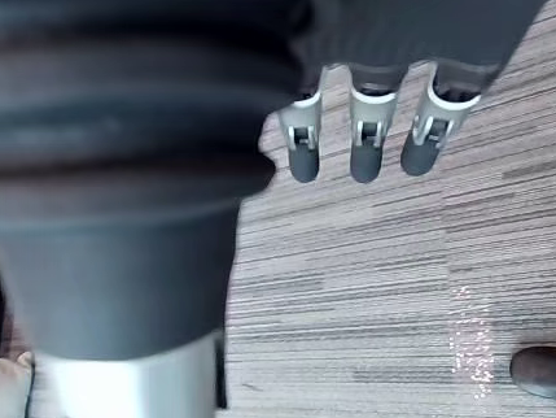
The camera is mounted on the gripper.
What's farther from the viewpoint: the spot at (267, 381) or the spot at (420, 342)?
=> the spot at (267, 381)
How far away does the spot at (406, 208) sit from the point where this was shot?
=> 57.4 centimeters
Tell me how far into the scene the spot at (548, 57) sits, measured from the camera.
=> 52.1 centimeters
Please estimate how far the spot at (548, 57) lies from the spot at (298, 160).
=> 52.4 centimeters
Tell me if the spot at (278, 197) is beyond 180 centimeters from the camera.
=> no
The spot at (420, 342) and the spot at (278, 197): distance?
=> 34.4 centimeters
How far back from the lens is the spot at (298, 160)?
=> 17.1 centimeters
